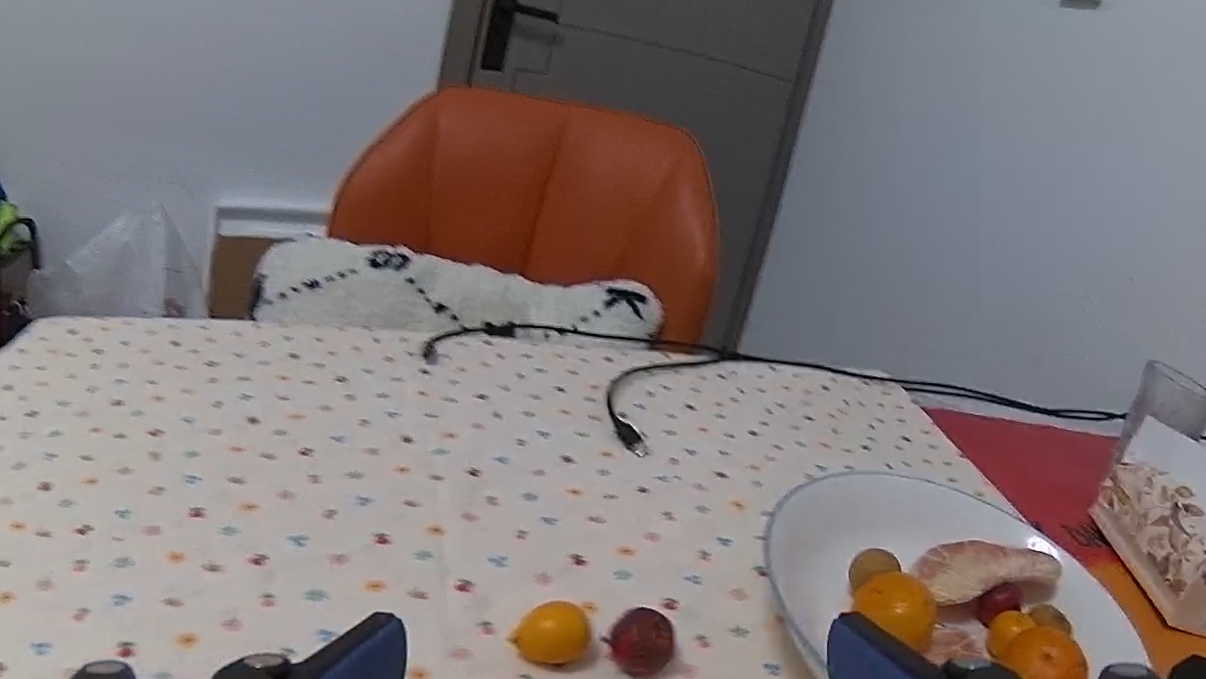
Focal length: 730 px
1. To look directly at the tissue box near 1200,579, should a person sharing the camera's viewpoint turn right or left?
right
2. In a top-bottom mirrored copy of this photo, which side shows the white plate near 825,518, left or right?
right
